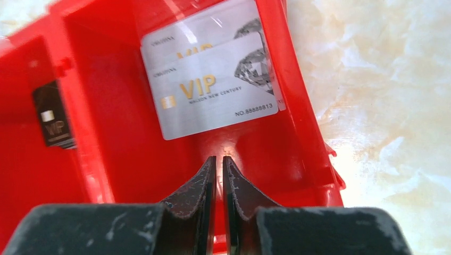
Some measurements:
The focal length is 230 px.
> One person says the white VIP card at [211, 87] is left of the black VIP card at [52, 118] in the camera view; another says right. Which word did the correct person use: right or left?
Right.
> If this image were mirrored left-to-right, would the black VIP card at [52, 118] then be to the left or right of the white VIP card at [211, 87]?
Right.
